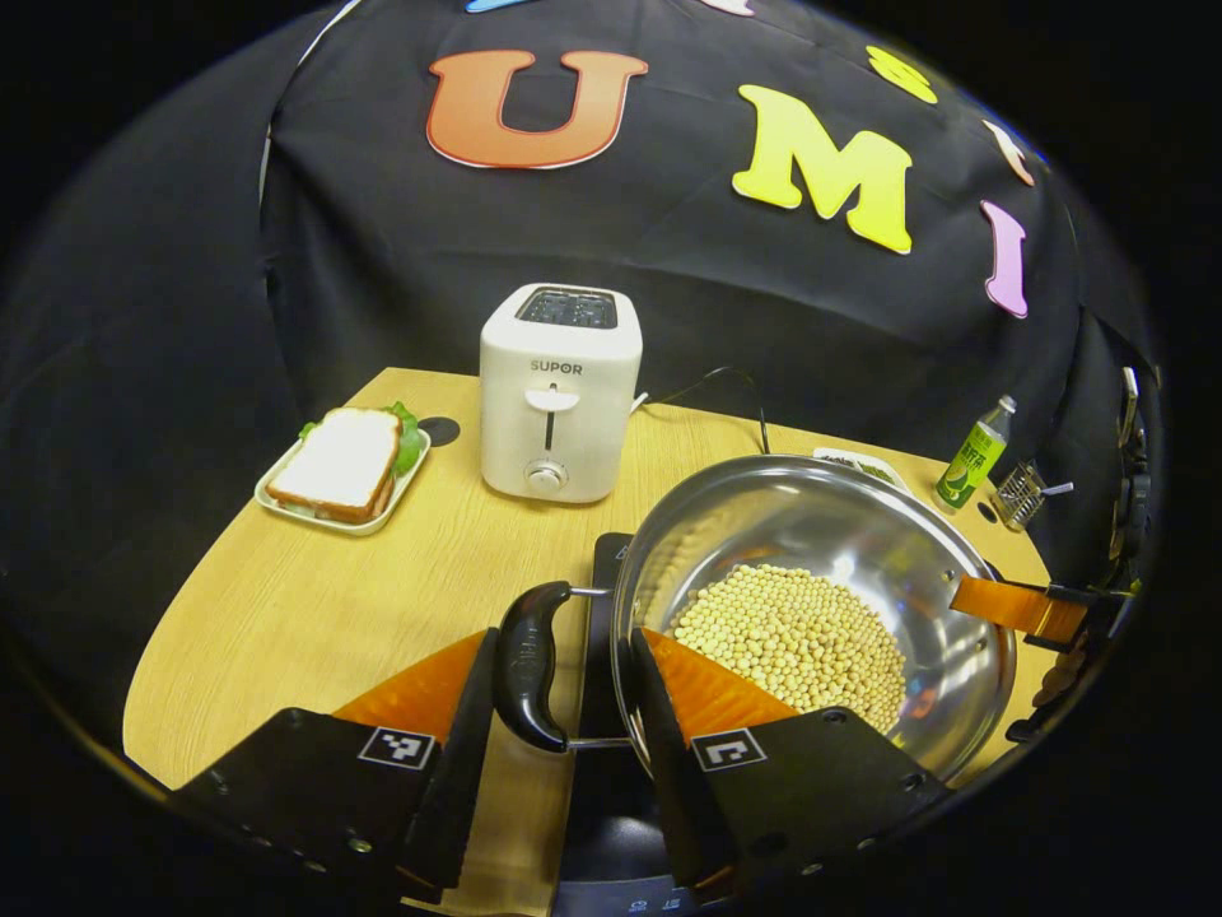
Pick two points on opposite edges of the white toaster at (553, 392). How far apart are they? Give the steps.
True span ≈ 11.2 cm
Edges: (482, 384), (632, 401)
Apparent span = sqrt((632 - 482)^2 + (401 - 384)^2) = 151 px
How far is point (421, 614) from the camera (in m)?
0.264
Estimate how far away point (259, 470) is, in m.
0.553
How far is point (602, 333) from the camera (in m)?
0.285
